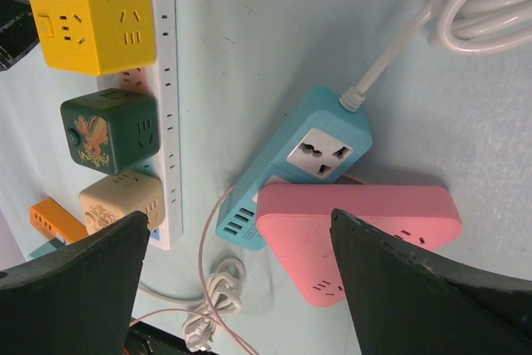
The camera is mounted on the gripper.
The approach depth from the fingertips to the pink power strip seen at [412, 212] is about 31 mm.
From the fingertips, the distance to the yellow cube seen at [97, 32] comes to 157 mm.
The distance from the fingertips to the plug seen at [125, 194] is 176 mm.
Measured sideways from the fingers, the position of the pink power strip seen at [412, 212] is 112 mm right.
